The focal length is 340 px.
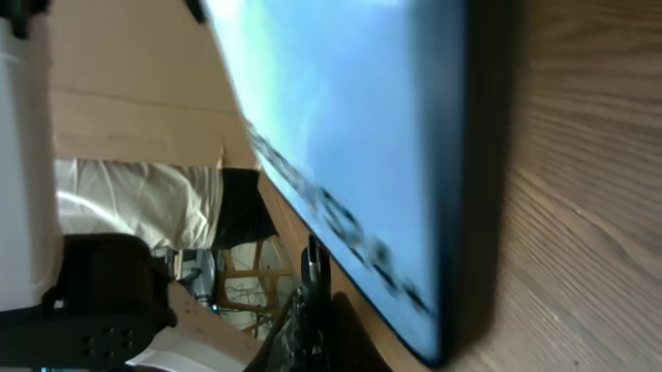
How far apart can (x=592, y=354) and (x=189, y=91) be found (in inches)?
31.32

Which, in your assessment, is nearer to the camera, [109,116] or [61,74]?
[61,74]

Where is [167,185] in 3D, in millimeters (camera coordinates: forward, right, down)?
(1071, -516, 3)

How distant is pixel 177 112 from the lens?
0.768 meters

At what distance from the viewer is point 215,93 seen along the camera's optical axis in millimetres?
780

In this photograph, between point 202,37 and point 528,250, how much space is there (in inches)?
28.17

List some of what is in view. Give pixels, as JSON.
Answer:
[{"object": "blue screen", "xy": [341, 123]}]

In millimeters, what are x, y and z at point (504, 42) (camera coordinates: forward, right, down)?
(309, 163, -132)

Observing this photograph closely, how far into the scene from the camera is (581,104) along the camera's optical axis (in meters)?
0.253

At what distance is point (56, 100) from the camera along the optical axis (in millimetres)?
663

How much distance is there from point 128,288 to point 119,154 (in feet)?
2.002

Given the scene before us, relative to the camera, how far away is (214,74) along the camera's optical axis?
0.759m

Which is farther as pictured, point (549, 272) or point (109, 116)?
point (109, 116)

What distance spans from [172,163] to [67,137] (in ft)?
0.691

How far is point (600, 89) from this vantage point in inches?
9.57

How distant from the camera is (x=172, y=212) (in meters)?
1.082

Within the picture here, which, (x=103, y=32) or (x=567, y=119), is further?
(x=103, y=32)

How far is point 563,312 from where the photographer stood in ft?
0.861
